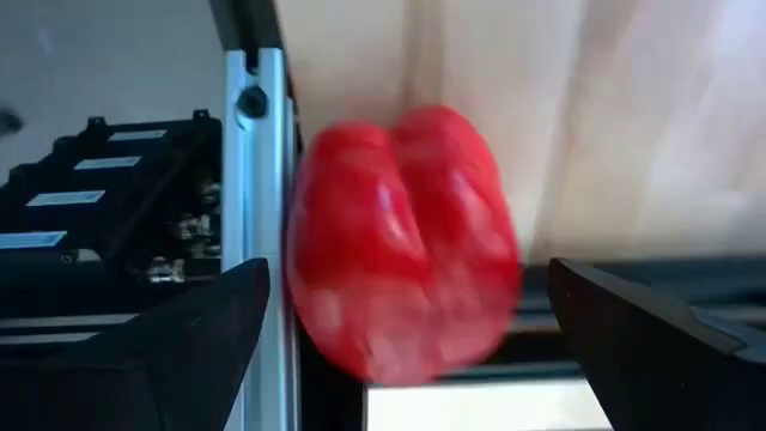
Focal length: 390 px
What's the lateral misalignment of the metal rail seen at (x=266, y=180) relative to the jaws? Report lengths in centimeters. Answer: 5.1 centimeters to the left
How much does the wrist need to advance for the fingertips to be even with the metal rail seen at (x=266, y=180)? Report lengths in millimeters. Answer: 34 millimeters
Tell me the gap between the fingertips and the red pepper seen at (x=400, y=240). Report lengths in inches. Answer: 0.6 inches
